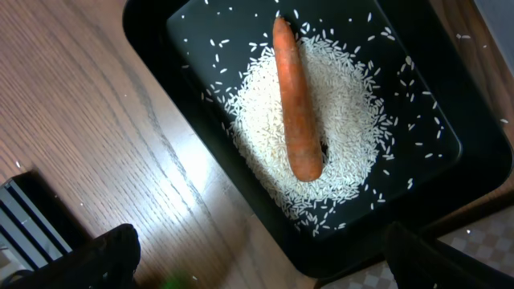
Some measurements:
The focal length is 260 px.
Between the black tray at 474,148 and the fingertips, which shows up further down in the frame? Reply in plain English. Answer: In the frame, the fingertips appear further down.
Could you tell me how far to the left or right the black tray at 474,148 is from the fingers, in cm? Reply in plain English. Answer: Measured sideways from the fingers, the position of the black tray at 474,148 is 18 centimeters right.
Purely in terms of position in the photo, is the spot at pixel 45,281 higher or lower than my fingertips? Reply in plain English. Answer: The spot at pixel 45,281 is lower in the photo.
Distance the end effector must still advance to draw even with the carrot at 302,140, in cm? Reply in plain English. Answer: In the gripper's forward direction, the gap from the tips to the carrot at 302,140 measures 12 centimeters.
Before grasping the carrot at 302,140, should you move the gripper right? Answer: yep
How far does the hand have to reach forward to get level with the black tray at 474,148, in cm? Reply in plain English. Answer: The forward distance from the fingertips along the tool axis to the black tray at 474,148 is 12 centimeters.
